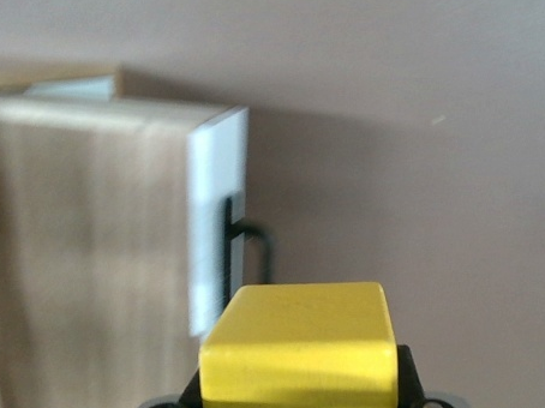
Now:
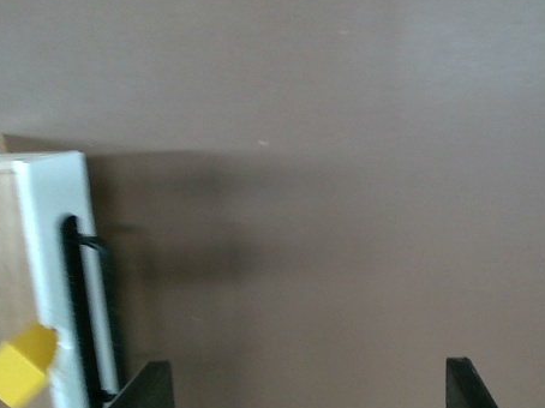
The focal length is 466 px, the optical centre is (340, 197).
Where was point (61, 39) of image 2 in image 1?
out of view
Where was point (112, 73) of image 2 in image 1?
[261, 6]
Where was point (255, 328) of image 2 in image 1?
hidden
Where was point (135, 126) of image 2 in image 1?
[279, 76]
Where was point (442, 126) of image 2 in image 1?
out of view
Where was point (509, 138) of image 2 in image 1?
out of view
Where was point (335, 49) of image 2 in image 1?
out of view
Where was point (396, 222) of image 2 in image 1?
out of view
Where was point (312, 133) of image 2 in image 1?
[498, 115]
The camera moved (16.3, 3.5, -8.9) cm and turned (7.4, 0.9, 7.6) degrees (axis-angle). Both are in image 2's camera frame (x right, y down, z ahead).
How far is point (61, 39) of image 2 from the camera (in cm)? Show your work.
In image 1: out of view, so can't triangulate
Depth ≈ 52.3 cm
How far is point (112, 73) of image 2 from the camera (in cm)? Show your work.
In image 1: (261, 6)
Lens distortion: small
With the camera's turn undone = (261, 6) rotated by (-7.4, -0.9, -7.6) degrees = (237, 84)
Disparity in x = 237 − 112 = 125 px
Pixels from centre = 237 − 340 = -103 px
Depth = (focal length × move right − pixels from centre × move ahead) ÷ disparity = (466 × 16.3 − (-103) × (-8.9)) ÷ 125 = (7595.8 − 916.7) ÷ 125 = 6679.1 ÷ 125 = 53.4 cm
